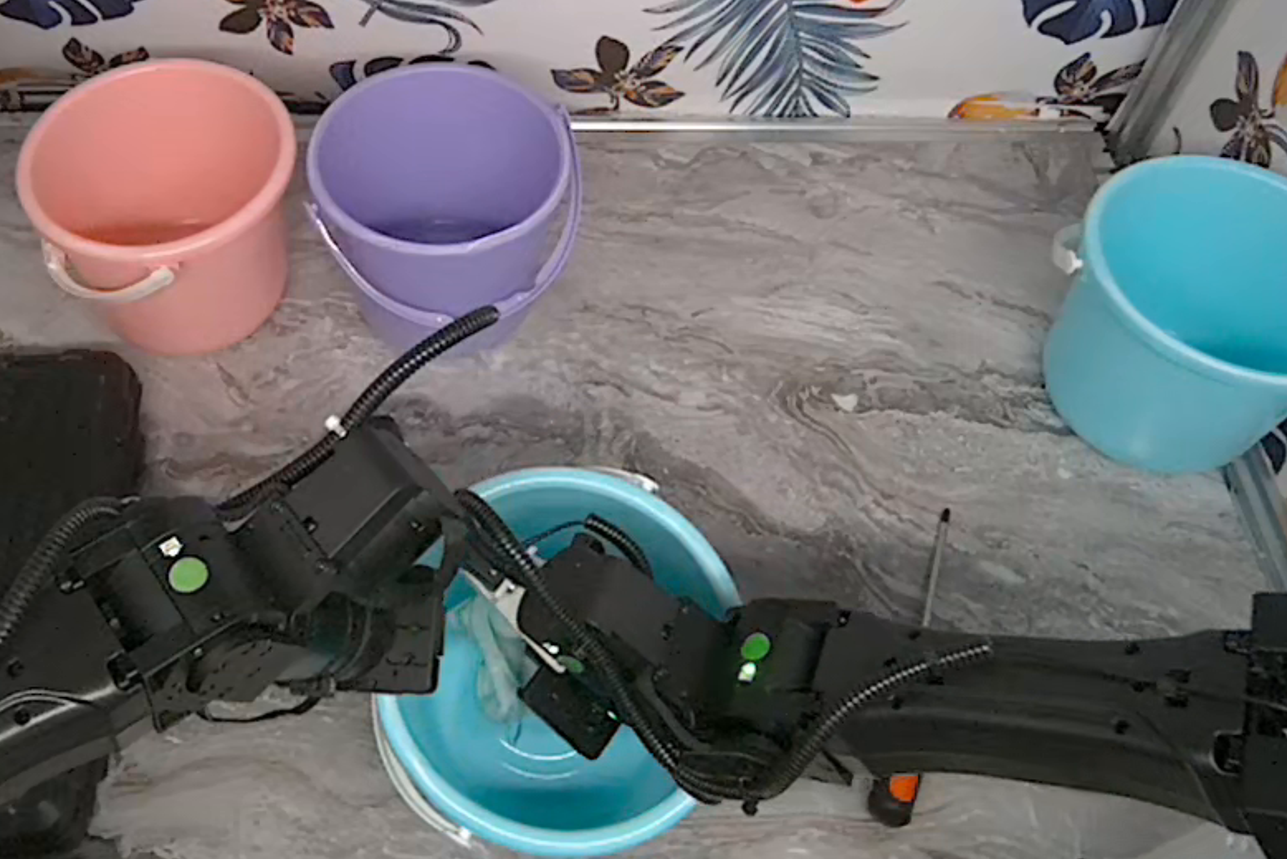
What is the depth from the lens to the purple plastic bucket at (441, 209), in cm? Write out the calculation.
Actual size ≈ 21.2 cm
Opposite edges: (303, 209), (579, 209)
Size in pixels = 579 - 303 = 276 px
Focal length ≈ 1230 px
Distance from the camera = focal length * actual size / size in pixels = 1230 * 21.2 / 276 = 94.5 cm
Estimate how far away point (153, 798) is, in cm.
84.3
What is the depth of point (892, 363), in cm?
107.0
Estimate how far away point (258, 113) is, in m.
1.008
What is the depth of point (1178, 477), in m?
0.997
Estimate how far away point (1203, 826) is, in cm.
47.1
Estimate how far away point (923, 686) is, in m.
0.539
